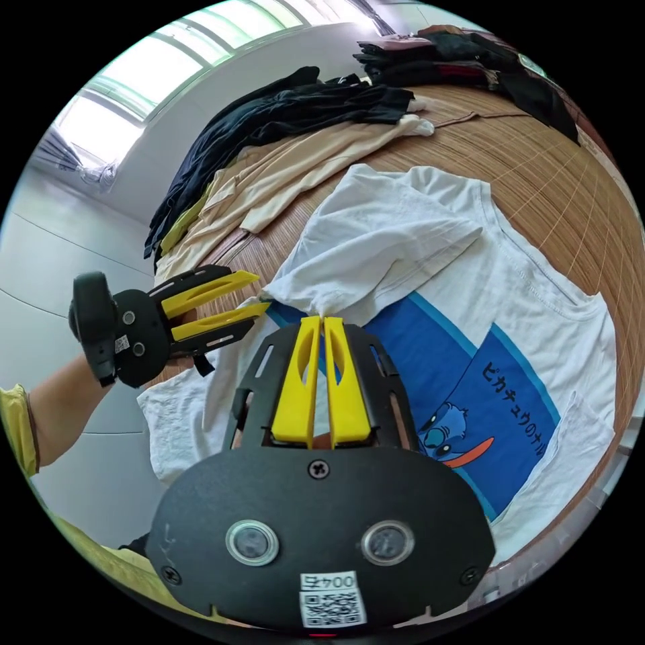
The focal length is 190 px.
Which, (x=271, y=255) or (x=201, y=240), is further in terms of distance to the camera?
(x=201, y=240)

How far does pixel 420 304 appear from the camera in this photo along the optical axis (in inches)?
8.21

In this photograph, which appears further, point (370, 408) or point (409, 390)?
point (409, 390)

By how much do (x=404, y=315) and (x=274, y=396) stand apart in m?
0.188

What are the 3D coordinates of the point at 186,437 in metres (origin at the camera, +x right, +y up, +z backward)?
(-0.289, -0.229, -0.286)

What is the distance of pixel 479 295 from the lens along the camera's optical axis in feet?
0.599

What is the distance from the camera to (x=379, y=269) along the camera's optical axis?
0.720 ft

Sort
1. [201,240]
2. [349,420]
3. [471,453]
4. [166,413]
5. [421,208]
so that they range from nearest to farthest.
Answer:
[349,420] < [471,453] < [421,208] < [166,413] < [201,240]

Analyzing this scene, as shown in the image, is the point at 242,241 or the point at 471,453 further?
the point at 242,241

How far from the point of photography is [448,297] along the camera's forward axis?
197mm

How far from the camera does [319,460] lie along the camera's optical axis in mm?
47

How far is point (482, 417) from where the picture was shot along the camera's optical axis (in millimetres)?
155

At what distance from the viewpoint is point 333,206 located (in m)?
0.263

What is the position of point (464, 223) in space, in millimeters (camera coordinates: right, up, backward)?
(182, 135, -181)

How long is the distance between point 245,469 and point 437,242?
270 millimetres

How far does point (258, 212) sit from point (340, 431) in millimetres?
432

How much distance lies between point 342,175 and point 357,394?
1.293 feet

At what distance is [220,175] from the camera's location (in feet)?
1.198

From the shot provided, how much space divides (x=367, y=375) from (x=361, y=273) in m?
0.168

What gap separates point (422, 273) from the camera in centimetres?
20.9

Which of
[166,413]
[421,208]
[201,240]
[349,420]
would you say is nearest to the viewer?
[349,420]

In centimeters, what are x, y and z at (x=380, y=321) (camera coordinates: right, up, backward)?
(6.8, 0.8, -22.3)

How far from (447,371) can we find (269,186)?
473 millimetres
